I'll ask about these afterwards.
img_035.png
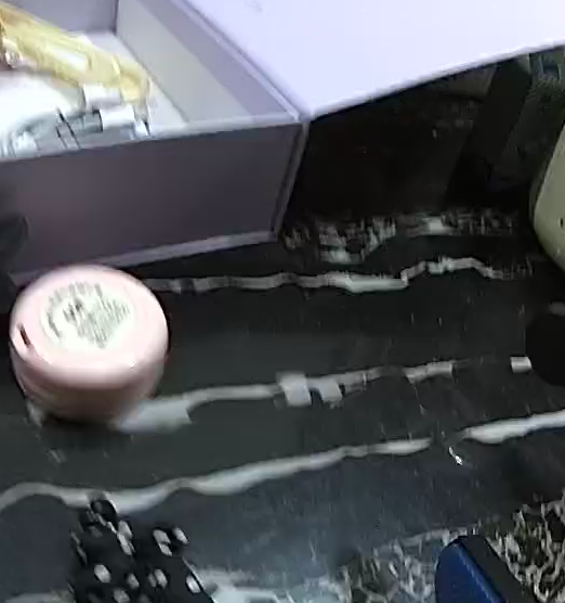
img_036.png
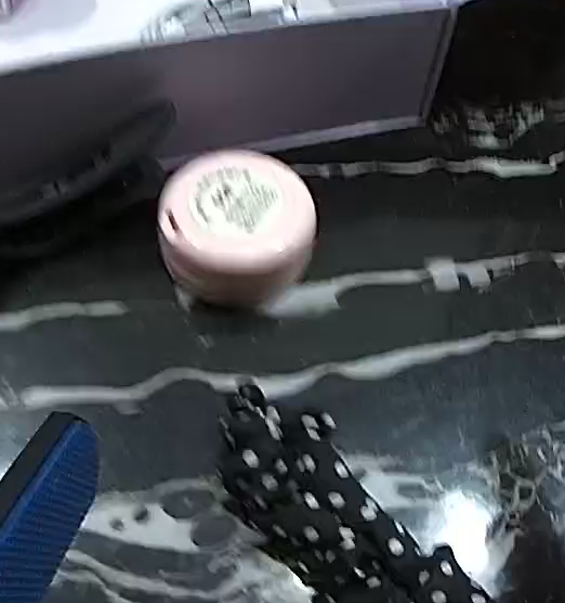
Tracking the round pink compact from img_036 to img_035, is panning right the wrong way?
yes

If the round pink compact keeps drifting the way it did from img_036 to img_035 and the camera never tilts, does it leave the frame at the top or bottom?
bottom

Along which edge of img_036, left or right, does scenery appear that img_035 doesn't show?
left

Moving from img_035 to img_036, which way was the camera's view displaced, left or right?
left

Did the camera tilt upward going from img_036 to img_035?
yes

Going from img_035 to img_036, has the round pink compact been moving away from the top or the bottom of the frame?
the bottom

